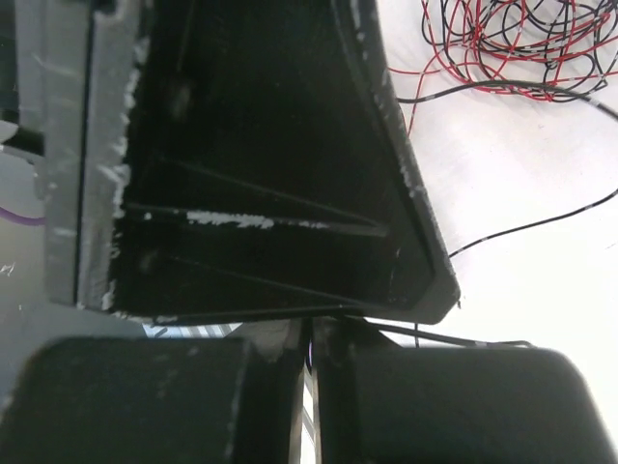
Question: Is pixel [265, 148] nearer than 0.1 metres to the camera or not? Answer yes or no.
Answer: Yes

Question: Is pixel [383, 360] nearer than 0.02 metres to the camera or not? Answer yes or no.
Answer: No

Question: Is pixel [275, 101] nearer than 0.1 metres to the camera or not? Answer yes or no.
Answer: Yes

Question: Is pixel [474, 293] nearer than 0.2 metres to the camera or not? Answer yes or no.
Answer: No

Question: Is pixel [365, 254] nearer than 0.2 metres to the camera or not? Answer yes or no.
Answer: Yes

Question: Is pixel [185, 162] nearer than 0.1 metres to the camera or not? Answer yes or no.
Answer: Yes

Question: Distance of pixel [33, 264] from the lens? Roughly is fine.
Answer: 0.43 metres

